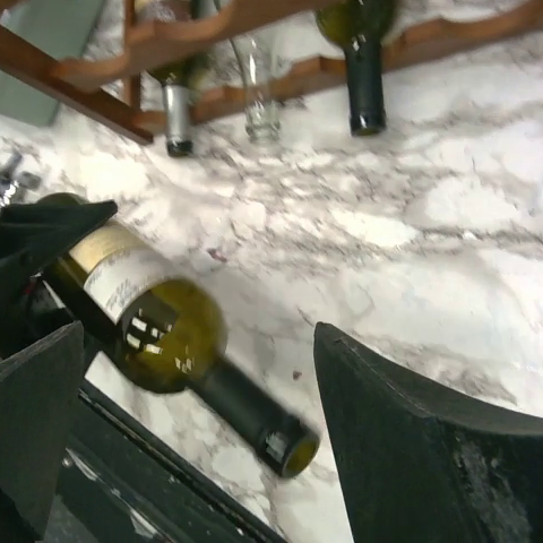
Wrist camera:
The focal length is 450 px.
Suppose the picture is rotated 270 degrees counterclockwise. Is the wine bottle at 174,76 then in the top or bottom half?
A) bottom
B) top
B) top
Turn this picture through a half turn: is the wine bottle at 174,76 then on the left or right of it?
A) left
B) right
B) right
